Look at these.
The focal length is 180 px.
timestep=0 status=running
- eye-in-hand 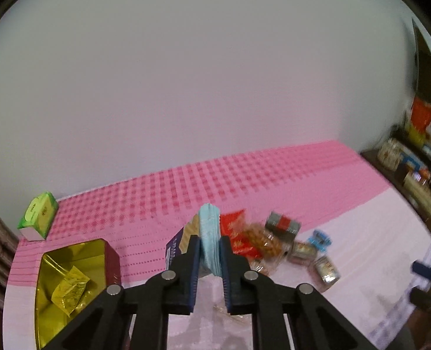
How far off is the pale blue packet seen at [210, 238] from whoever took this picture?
4.5 inches
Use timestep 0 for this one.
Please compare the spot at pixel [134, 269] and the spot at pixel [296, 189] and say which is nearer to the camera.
The spot at pixel [134, 269]
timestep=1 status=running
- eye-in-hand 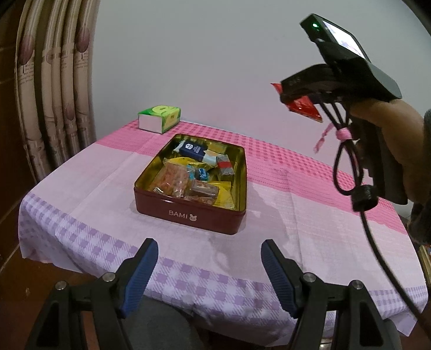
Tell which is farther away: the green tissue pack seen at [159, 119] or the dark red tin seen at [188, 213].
The green tissue pack
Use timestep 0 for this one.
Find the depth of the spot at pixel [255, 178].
17.5 inches
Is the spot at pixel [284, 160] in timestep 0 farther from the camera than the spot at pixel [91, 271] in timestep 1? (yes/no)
Yes
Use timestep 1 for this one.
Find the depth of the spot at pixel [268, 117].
23.9 inches
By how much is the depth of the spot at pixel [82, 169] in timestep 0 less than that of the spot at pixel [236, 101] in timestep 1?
7.6 inches
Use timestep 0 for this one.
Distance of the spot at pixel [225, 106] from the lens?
17.2 inches
